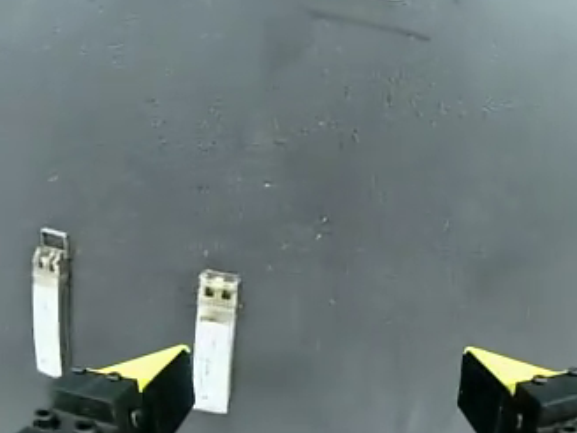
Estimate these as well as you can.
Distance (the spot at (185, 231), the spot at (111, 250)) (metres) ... 0.034
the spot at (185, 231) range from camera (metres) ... 0.140
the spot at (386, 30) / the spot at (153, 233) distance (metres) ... 0.128
